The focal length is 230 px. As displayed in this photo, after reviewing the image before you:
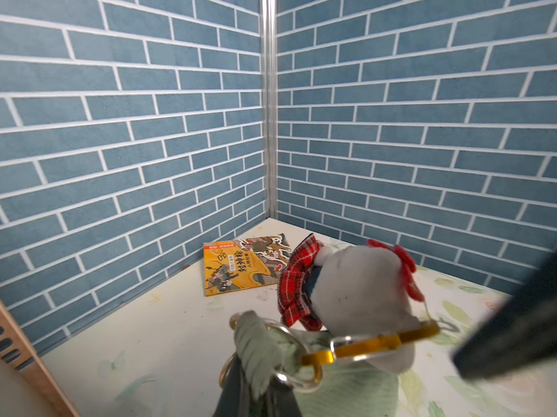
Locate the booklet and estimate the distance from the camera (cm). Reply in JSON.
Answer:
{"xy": [241, 267], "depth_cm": 55.4}

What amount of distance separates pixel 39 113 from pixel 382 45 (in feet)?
2.12

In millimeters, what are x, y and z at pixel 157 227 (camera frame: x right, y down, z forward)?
(-285, 43, 522)

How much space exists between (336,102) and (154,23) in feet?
1.42

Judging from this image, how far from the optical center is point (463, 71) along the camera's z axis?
490 mm

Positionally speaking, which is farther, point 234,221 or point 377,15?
point 234,221

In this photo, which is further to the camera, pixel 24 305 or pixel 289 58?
pixel 289 58

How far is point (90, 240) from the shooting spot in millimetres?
410

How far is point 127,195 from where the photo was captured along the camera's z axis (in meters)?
0.46

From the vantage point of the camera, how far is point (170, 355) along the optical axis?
362 mm

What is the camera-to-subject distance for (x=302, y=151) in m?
0.73

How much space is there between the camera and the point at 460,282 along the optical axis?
1.801 ft

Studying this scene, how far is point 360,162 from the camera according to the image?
64.5 cm

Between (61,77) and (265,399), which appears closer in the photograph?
(265,399)

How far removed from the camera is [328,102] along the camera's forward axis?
0.65 m

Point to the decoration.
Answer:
(357, 289)

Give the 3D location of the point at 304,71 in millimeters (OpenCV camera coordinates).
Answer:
(63, -343, 660)

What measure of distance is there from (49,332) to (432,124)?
2.758ft

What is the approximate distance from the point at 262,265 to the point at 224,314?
155 millimetres
